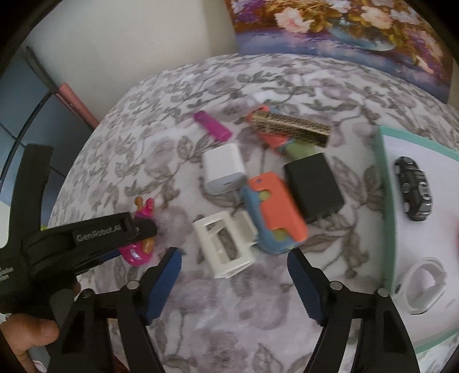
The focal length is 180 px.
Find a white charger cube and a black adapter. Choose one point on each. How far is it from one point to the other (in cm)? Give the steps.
White charger cube: at (224, 169), depth ≈ 16.8 cm
Black adapter: at (314, 186), depth ≈ 13.4 cm
Difference in the image plane ≈ 7.7 cm
Depth difference = 16.8 - 13.4 = 3.4 cm
Distance = √(difference in the image plane² + depth difference²) = √(7.7² + 3.4²) = 8.4 cm
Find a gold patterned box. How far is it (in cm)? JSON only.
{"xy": [290, 129], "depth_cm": 15.7}
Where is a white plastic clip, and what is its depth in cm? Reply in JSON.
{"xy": [224, 244], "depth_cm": 14.7}
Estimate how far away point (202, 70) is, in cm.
35.9
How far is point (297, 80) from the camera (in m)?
0.238
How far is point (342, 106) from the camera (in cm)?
18.9
